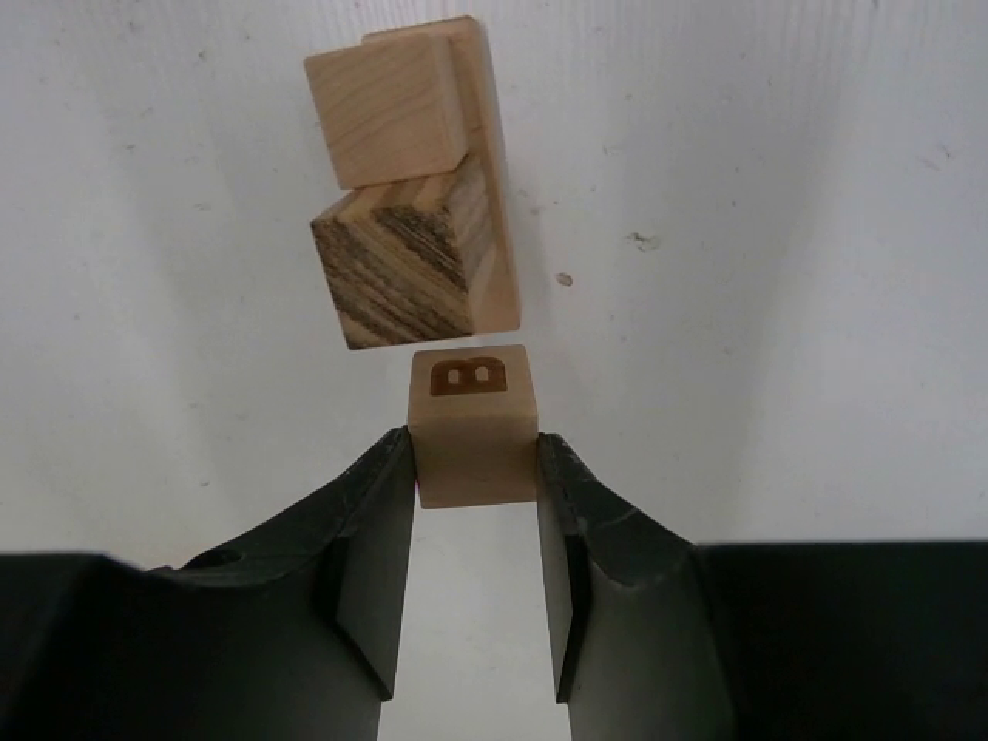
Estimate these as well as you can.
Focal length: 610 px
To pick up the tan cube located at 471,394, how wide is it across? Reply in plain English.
Measured across, the tan cube located at 471,394 comes to 1.1 inches.
